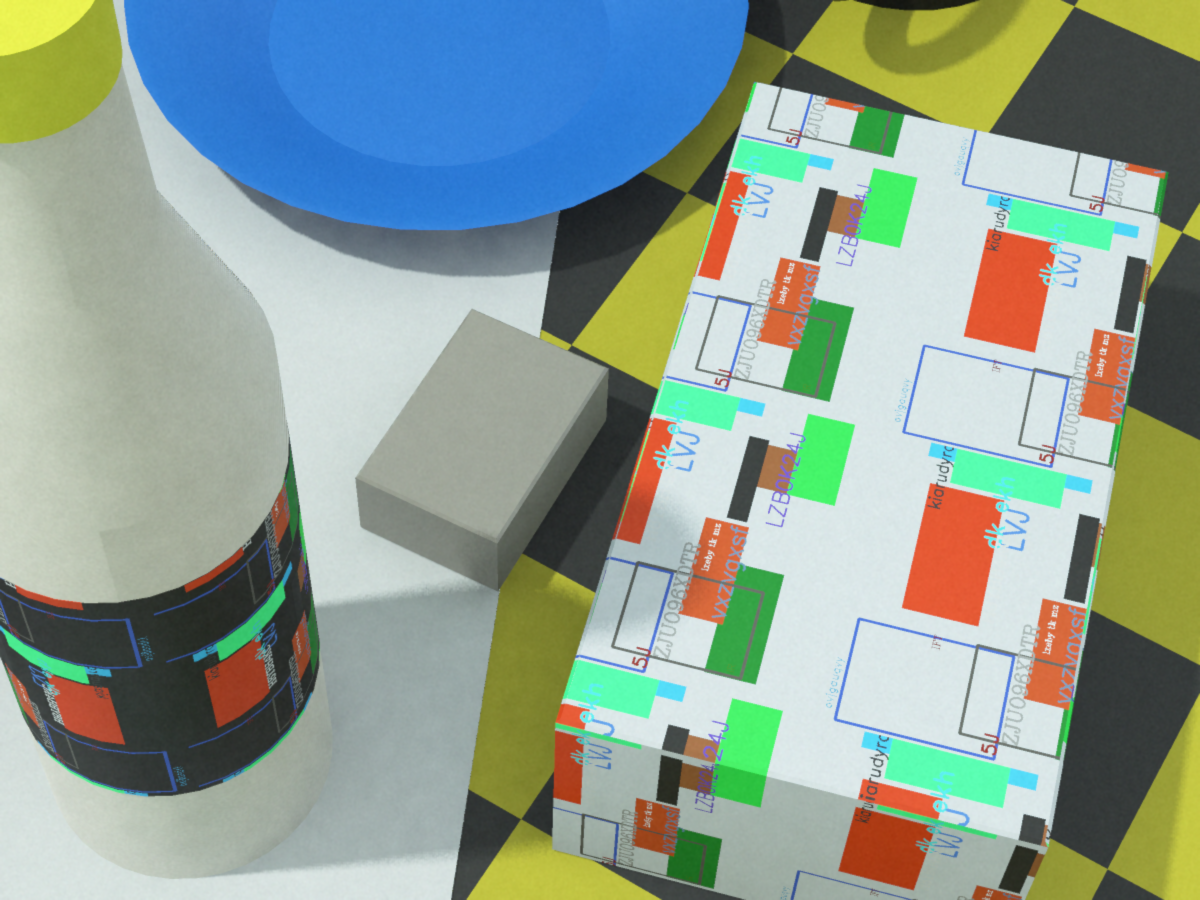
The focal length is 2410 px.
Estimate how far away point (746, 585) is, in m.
0.469
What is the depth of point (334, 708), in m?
0.518
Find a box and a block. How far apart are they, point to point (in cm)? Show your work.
Box: pixel (864, 517), depth ≈ 47.8 cm
Block: pixel (482, 449), depth ≈ 52.9 cm
Gap in the image plane ≈ 7.9 cm
Depth gap = 52.9 − 47.8 = 5.1 cm
Total distance = √(gap in the image plane² + depth gap²) = √(7.9² + 5.1²) = 9.4 cm
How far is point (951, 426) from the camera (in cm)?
49.1
